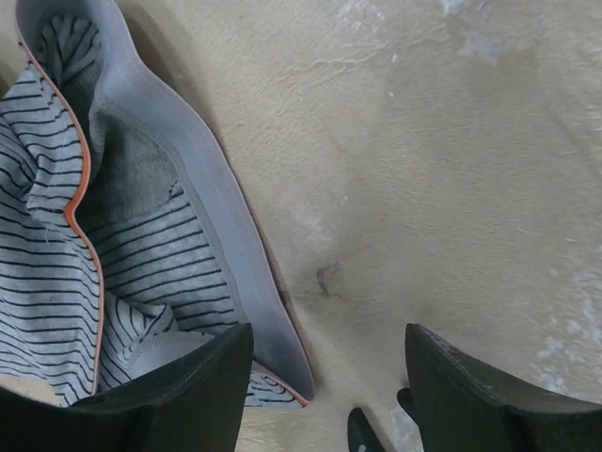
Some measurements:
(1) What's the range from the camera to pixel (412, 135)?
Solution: Its depth is about 14.2 cm.
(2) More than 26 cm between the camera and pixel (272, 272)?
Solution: no
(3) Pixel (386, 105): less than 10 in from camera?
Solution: yes
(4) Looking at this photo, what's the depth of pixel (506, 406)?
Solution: Roughly 6.6 cm from the viewpoint.
